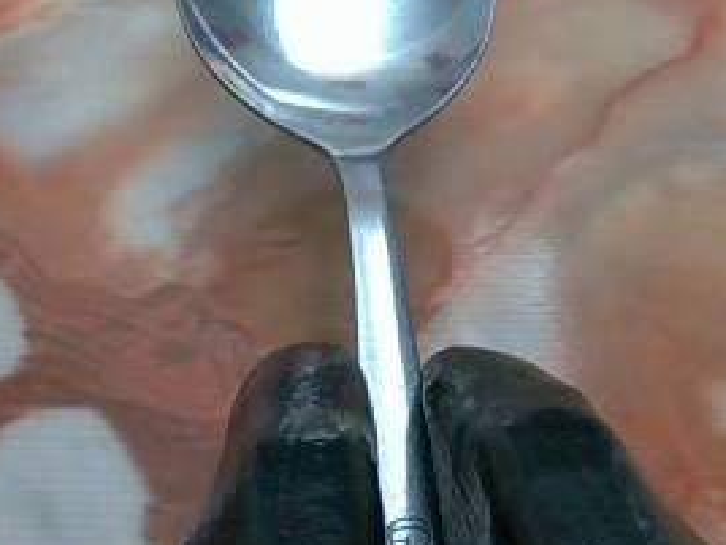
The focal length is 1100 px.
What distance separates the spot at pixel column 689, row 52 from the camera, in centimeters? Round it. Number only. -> 18
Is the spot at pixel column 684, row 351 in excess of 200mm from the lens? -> no
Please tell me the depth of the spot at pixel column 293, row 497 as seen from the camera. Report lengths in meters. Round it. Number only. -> 0.07
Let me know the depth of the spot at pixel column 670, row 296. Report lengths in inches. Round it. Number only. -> 6
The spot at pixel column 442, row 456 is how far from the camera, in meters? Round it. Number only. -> 0.09
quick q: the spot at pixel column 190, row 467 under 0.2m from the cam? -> yes
